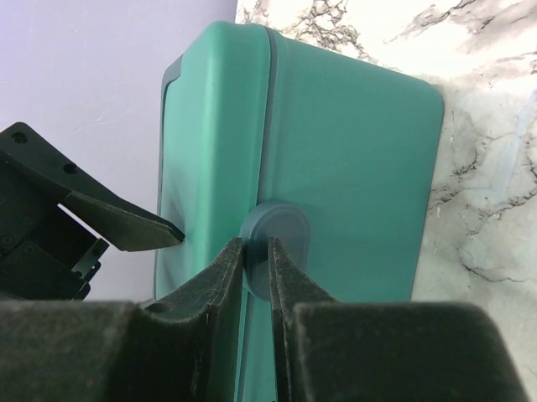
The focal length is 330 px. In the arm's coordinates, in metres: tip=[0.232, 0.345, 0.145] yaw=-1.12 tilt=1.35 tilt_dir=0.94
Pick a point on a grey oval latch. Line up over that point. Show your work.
Grey oval latch: pixel (278, 219)
Going straight down, the gripper lands at: (259, 246)
Gap right in the image ≈ 0.003 m
Gap up in the image ≈ 0.012 m
Image right, in the arm's axes = (cos(yaw), sin(yaw)) = (cos(-1.12), sin(-1.12)) = (0.436, -0.900)
Image up, in the arm's axes = (-sin(yaw), cos(yaw)) = (0.900, 0.436)
Move = gap right · image right + gap up · image up = 0.003 · (0.436, -0.900) + 0.012 · (0.900, 0.436) = (0.012, 0.003) m
Target = tip + move = (0.232, 0.345) + (0.012, 0.003) = (0.244, 0.348) m
Length of the move = √(0.012² + 0.003²) = 0.012 m
Lined up already (within 0.02 m)? 0.012 < 0.02, so yes
